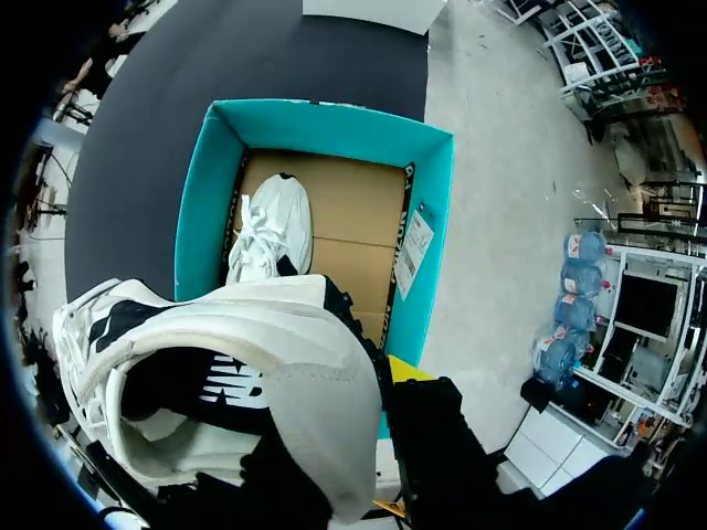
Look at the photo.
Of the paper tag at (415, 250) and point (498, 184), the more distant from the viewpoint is point (498, 184).
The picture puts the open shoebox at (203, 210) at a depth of 0.2m.
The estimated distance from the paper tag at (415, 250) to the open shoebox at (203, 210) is 0.3m.
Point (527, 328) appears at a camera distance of 1.5m.
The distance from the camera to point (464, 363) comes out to 1.4m.
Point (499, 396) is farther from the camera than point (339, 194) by 1.2m.
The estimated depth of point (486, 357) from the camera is 1.5m.
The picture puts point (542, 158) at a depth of 1.4m.
